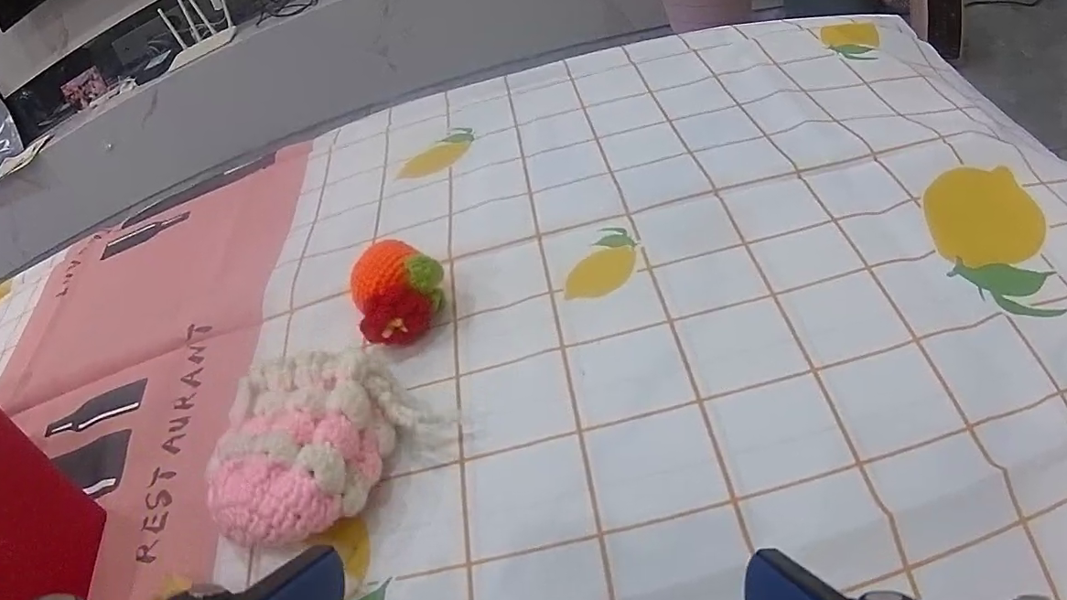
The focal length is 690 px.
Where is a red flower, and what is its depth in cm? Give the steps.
Pixel: (397, 294)
Edges: (365, 312), (431, 317)
Span in the image = √((431 - 365)² + (317 - 312)²) = 66 px
Real span ≈ 3.2 cm
Distance = focal length · real span / span in the image = 690 · 3.2 / 66 = 33.5 cm
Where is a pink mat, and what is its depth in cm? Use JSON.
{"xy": [191, 289], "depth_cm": 41.8}
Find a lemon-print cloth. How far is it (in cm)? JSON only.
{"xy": [739, 371], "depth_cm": 27.2}
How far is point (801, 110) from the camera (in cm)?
38.4
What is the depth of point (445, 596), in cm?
24.0
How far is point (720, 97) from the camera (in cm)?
41.2
